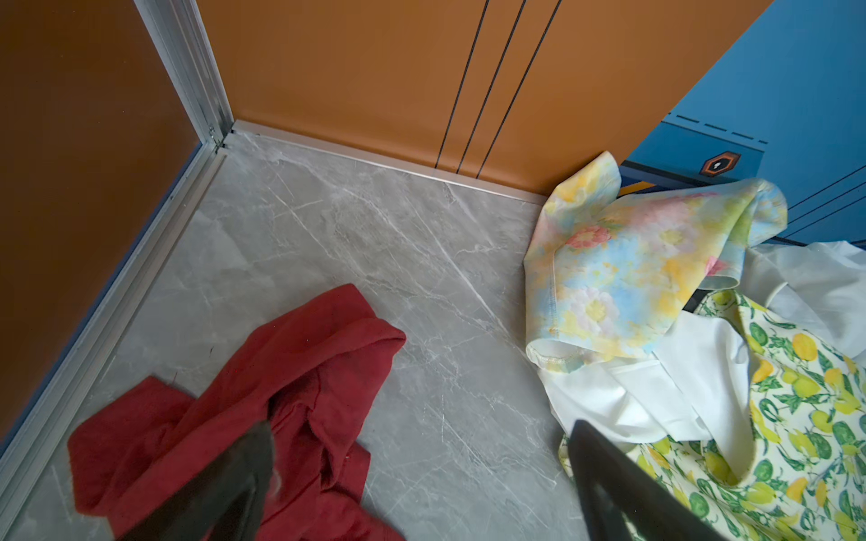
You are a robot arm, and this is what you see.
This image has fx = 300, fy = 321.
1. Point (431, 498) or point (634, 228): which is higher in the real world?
point (634, 228)
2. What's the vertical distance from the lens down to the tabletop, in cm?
approx. 33.4 centimetres
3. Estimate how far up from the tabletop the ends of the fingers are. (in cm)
approx. 22.9 centimetres
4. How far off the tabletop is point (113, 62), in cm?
approx. 10.4 centimetres
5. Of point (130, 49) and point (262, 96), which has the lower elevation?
point (262, 96)
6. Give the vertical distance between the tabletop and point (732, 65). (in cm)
approx. 21.7 centimetres
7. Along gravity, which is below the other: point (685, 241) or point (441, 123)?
point (441, 123)
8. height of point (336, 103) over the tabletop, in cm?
approx. 4.6 centimetres
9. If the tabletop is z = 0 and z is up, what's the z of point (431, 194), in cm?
approx. 0.0 centimetres
